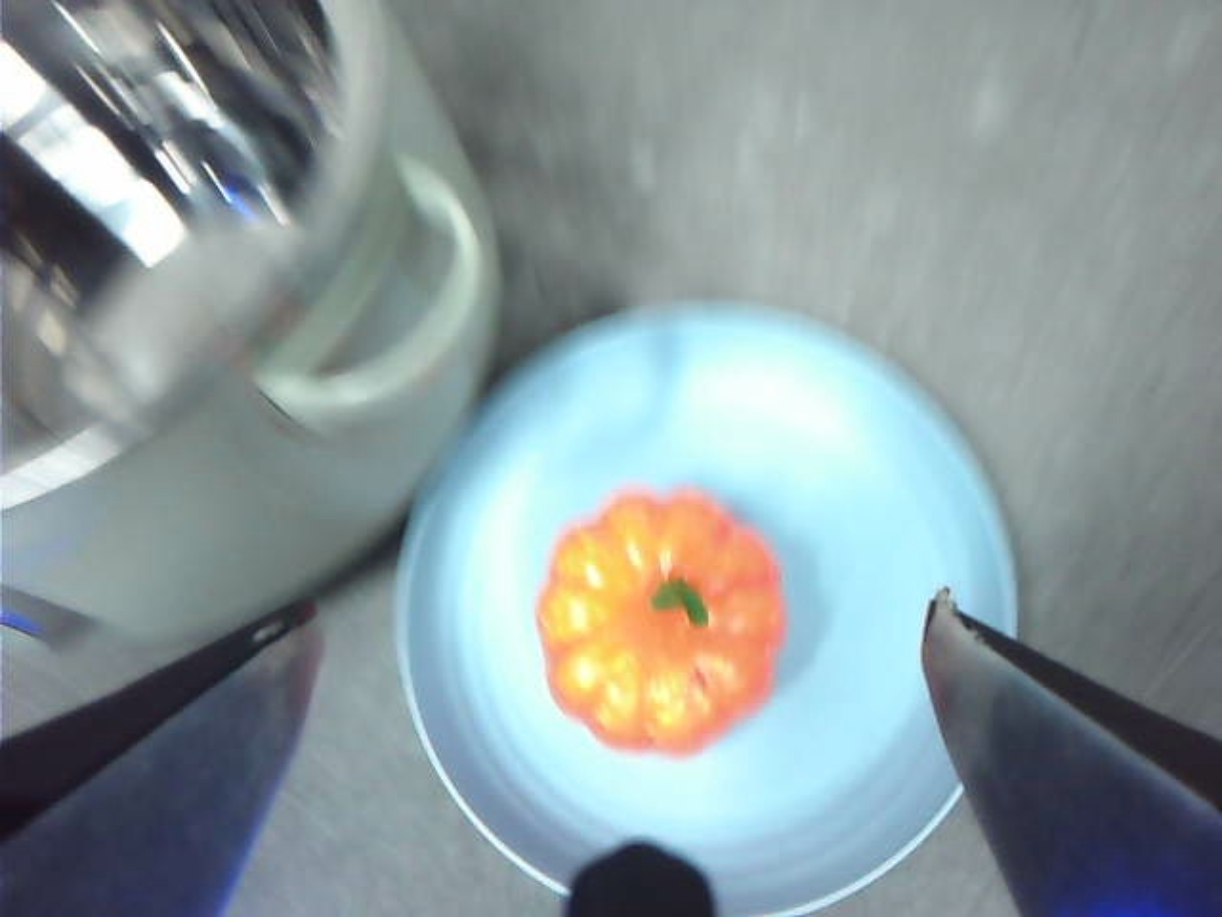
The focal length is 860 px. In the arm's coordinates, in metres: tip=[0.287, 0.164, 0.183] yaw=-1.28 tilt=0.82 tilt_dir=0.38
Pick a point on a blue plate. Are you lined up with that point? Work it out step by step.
Blue plate: at (760, 409)
Spot straight below the gripper: (661, 731)
Gap right in the image ≈ 0.037 m
Gap up in the image ≈ 0.119 m
Image right, in the arm's axes = (cos(yaw), sin(yaw)) = (cos(-1.28), sin(-1.28)) = (0.287, -0.958)
Image up, in the arm's axes = (-sin(yaw), cos(yaw)) = (0.958, 0.287)
Move = gap right × image right + gap up × image up = 0.037 × (0.287, -0.958) + 0.119 × (0.958, 0.287) = (0.125, -0.001) m
Target = tip + move = (0.287, 0.164) + (0.125, -0.001) = (0.412, 0.163) m
Distance to move = √(0.125² + (-0.001)²) = 0.125 m
Lined up (within 0.02 m)? 0.125 ≥ 0.02, so no
